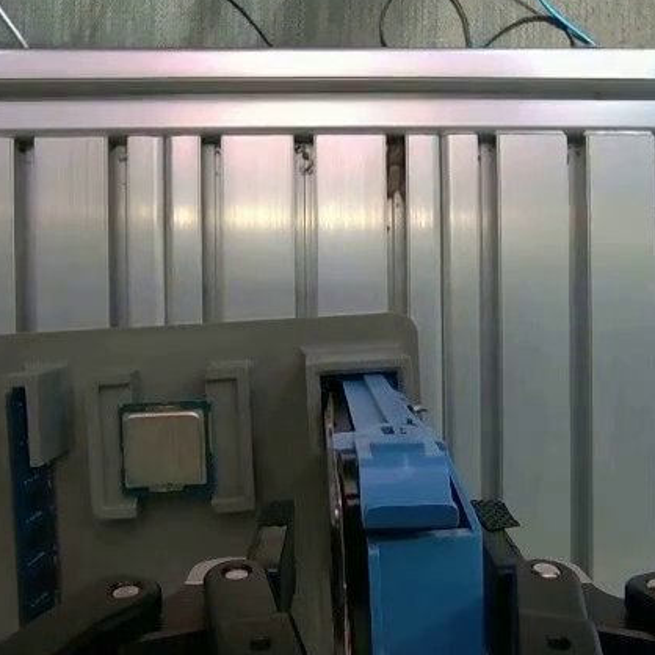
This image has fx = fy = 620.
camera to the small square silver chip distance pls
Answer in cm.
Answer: Looks like 24.4 cm.
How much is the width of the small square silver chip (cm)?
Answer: Around 3.3 cm, I'd say.
